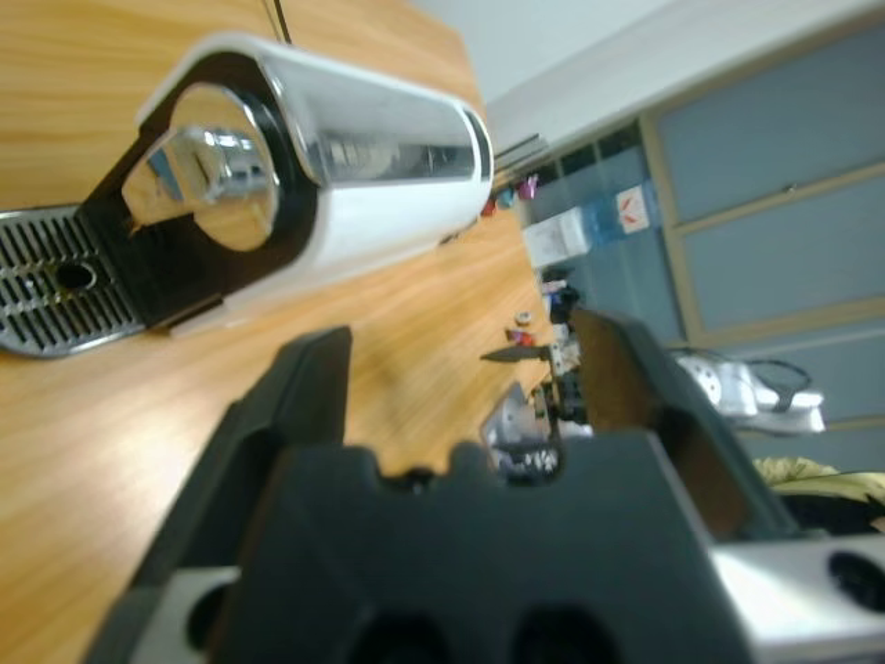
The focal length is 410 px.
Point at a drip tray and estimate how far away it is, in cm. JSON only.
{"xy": [65, 305], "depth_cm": 23.5}
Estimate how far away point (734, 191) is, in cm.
206.4
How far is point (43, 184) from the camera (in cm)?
25.3
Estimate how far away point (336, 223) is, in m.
0.18
